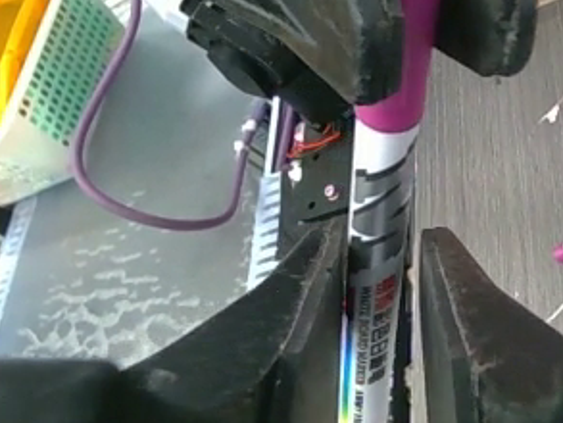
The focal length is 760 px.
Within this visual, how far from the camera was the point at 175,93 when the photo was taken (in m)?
0.743

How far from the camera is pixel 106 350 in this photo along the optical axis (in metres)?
0.634

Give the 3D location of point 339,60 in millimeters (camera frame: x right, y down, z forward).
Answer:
(8, -20, 98)

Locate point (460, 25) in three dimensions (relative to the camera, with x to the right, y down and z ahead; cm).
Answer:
(2.5, -2.6, 10.1)

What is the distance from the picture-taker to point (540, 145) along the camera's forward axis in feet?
1.416

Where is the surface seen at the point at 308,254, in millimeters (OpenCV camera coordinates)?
(5, 7, 125)

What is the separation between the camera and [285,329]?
0.093 m

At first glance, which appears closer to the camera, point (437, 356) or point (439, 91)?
point (437, 356)

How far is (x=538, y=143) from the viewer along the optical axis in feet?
1.422

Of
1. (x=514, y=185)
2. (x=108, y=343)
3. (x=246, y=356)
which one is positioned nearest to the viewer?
(x=246, y=356)

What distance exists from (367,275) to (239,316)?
0.138 ft

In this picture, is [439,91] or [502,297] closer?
[502,297]

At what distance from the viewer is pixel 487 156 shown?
1.497ft

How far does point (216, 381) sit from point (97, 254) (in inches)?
25.65

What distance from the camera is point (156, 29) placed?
2.725 feet

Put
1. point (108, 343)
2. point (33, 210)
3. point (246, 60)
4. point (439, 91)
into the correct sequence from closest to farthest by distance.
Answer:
point (246, 60) → point (439, 91) → point (108, 343) → point (33, 210)

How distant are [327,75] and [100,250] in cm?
63.0

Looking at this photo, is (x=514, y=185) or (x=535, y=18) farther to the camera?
(x=514, y=185)

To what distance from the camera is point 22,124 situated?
2.363 ft

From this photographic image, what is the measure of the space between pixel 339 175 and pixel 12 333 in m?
0.389

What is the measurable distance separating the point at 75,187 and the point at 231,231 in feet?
0.864

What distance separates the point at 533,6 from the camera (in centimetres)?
9.3

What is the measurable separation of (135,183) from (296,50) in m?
0.622
